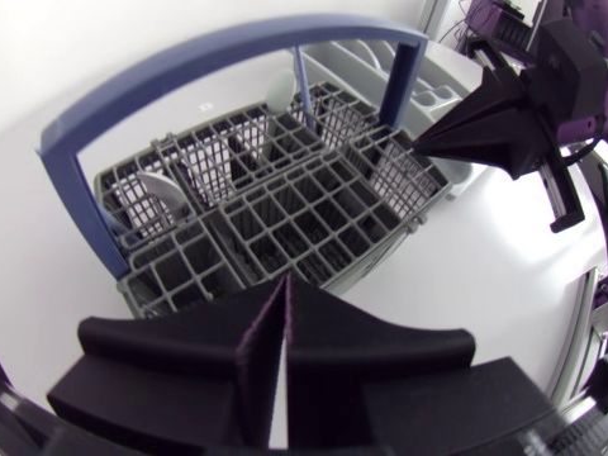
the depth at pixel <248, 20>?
I'd estimate 0.568m.

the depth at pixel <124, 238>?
I'd estimate 0.134m.

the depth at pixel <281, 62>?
I'd estimate 0.472m.

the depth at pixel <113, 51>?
I'd estimate 0.401m.

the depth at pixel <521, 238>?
I'd estimate 0.333m.

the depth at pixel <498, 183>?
I'd estimate 0.385m.

